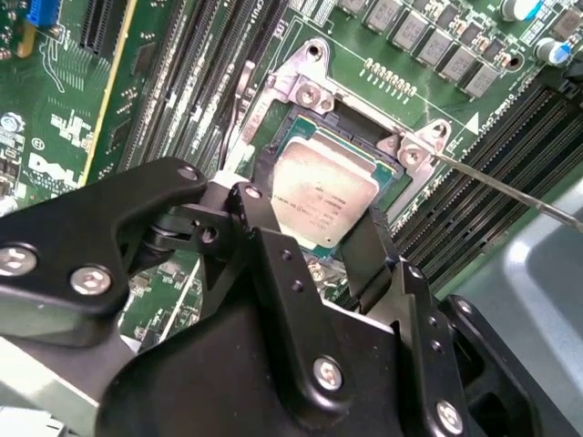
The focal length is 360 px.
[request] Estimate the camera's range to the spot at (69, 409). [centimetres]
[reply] 5.8 cm.
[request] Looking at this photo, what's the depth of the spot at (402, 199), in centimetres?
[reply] 15.4 cm.
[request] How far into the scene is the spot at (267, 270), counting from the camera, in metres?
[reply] 0.081 m.
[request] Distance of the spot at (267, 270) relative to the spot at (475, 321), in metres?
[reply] 0.069 m.
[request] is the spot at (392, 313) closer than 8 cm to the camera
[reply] No.
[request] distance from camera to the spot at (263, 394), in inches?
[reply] 2.5 in.
